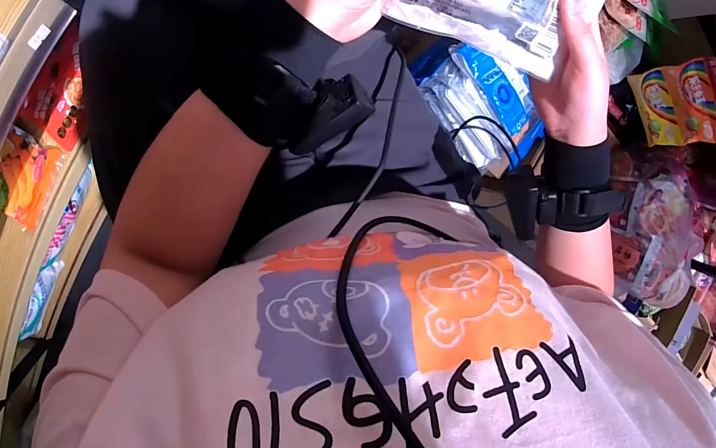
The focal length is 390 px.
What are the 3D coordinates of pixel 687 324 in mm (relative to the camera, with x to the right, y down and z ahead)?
(1575, 522, 1327)

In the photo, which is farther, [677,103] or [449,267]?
[677,103]

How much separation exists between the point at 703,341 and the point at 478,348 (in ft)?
8.16

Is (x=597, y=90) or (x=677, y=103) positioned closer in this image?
(x=597, y=90)

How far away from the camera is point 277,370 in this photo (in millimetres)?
179

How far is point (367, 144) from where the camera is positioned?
397 mm

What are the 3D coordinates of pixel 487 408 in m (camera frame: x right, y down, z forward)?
(0.061, 0.090, 0.165)

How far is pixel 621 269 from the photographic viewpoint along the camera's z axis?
2.563 ft

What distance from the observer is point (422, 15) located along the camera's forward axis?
0.24m

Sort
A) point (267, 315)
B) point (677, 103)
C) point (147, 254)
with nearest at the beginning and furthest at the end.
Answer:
point (267, 315)
point (147, 254)
point (677, 103)

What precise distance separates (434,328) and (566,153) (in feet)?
0.67

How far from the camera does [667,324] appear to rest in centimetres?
124.7

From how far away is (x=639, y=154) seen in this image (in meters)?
0.80

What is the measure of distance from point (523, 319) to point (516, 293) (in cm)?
1.9

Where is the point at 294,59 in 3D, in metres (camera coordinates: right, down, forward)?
(-0.040, -0.103, 0.228)

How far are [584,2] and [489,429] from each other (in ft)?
0.91

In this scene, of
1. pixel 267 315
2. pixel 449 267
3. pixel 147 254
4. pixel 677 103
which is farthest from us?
pixel 677 103

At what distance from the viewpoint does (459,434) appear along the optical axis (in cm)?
15.9

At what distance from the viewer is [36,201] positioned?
1.483ft

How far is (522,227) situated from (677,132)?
579mm

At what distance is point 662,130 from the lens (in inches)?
23.57

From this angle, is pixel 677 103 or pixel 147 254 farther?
pixel 677 103

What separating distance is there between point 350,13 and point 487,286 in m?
0.18
